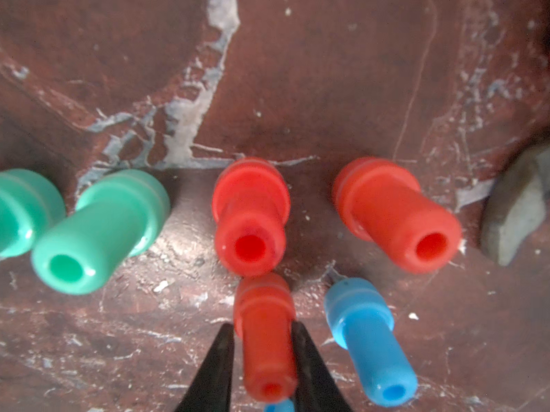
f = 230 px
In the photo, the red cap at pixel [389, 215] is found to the right of the gripper.
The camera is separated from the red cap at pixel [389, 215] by 62mm.
